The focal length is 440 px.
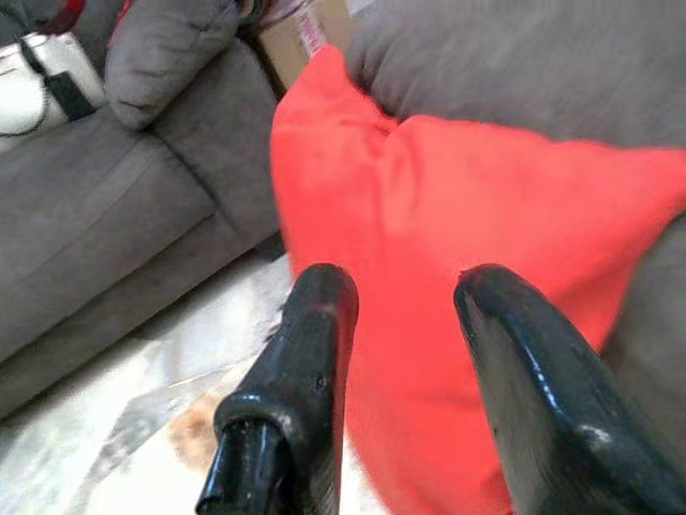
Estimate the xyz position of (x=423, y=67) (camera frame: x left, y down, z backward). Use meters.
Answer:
(-0.051, -0.117, -0.269)

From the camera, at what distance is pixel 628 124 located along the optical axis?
0.22m

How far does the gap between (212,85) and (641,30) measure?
669mm

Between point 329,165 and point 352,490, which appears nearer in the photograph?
point 329,165

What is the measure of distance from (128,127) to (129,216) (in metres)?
0.15

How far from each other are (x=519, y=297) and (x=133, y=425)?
95.8cm

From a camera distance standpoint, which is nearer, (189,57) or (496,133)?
(496,133)

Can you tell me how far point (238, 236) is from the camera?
910 mm

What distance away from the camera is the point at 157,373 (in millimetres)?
925

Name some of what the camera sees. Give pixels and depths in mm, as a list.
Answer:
- red pillow (450,215): 223 mm

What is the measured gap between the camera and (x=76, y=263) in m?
0.77

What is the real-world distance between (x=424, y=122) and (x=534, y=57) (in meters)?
0.07

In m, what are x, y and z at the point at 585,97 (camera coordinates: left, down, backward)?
(-0.126, -0.081, -0.222)

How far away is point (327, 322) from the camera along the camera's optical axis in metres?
0.07

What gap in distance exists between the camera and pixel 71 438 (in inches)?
35.54

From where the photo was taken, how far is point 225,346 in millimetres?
900

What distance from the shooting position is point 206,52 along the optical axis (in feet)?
2.26
